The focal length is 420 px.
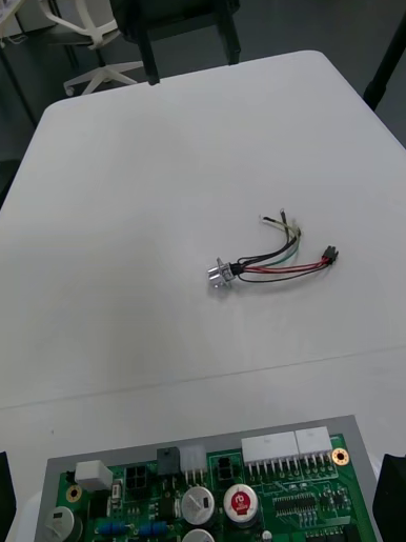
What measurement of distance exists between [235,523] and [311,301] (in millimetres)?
311

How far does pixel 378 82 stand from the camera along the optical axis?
1.136m

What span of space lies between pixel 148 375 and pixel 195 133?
566 mm

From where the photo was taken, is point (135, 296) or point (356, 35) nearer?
point (135, 296)

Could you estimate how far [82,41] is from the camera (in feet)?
9.125

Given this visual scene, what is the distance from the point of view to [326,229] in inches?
22.62

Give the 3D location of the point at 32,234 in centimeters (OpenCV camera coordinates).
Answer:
(-28.8, -6.2, 69.2)

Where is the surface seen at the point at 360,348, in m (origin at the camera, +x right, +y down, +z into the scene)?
(0.164, 0.081, 0.433)

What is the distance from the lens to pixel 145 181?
74.9 cm

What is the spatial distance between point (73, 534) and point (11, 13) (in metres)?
2.938

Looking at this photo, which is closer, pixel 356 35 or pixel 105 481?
pixel 105 481

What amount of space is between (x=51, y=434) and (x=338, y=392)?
0.957 feet

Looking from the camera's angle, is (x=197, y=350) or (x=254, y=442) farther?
(x=197, y=350)

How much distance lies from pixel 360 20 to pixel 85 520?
3.887 meters

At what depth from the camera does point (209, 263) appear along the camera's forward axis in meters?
0.566

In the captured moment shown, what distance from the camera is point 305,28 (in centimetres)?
329.7

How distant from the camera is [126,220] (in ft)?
2.205

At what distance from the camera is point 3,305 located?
0.575m

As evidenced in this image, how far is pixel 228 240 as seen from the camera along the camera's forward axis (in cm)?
59.4

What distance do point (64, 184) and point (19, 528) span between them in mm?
594

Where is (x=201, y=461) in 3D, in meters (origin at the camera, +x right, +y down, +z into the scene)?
(-0.001, 0.111, 0.242)

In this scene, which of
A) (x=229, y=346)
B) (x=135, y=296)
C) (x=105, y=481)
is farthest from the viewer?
(x=135, y=296)

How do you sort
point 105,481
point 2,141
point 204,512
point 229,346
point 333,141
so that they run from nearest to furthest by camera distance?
point 204,512 → point 105,481 → point 229,346 → point 333,141 → point 2,141
